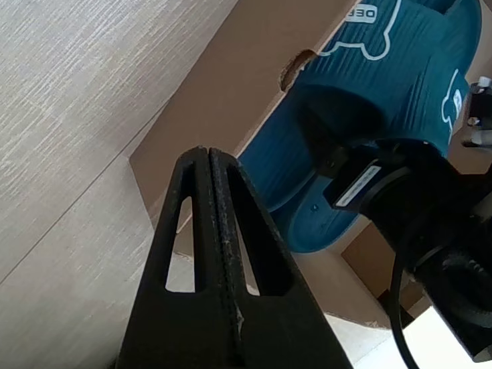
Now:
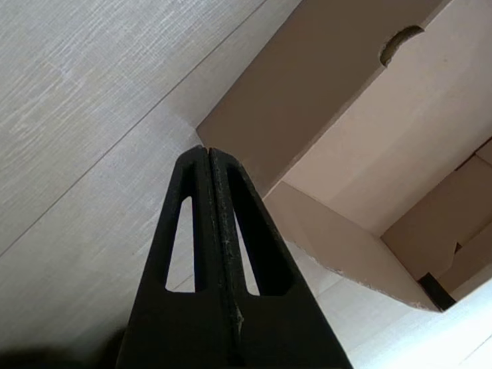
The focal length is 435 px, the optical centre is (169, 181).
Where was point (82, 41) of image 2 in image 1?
[59, 79]
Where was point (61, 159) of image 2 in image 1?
[48, 192]
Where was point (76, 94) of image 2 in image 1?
[57, 129]
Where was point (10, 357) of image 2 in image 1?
out of view
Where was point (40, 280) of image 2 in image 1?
[35, 312]
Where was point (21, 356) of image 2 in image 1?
out of view
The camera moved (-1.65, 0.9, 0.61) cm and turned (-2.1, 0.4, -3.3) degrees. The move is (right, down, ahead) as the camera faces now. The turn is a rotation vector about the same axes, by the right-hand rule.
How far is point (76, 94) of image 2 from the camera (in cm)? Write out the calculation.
Match in image 1: (57, 129)
Lens distortion: small
Corrected for the turn = (57, 129) rotated by (2.1, -0.4, 3.3) degrees = (57, 106)
Shift in x = 57 - 76 = -19 px
Pixels from centre = 57 - 169 = -112 px
Depth = (focal length × move right - pixels from centre × move ahead) / shift = (435 × (-1.65) - (-112) × 0.61) / (-19) = (-717.75 - (-68.32)) / (-19) = -649.43 / (-19) = 34.2 cm
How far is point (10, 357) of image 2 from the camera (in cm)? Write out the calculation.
Match in image 1: out of view, so can't triangulate
Depth ≈ 53.0 cm
